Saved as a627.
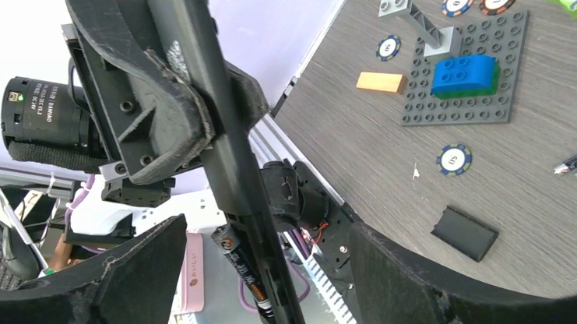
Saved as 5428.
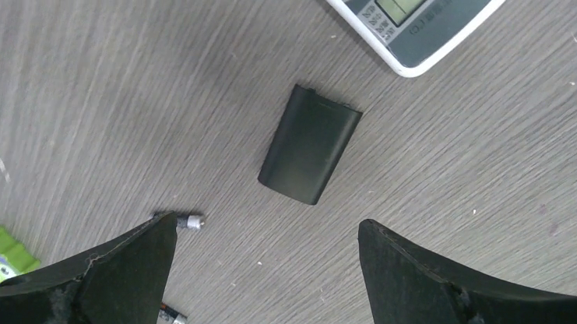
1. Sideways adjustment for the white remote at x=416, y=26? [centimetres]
right 6.4
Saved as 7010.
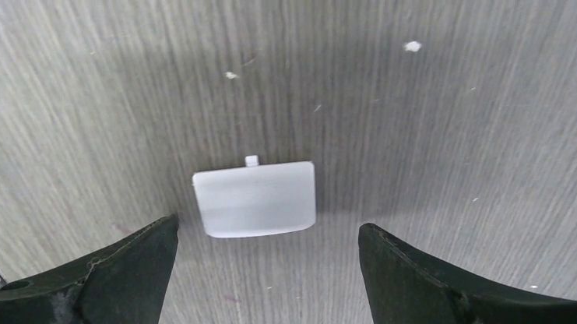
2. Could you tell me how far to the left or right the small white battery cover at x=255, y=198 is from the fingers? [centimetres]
left 0.5
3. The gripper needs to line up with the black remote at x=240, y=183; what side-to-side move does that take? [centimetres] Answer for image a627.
left 0.9
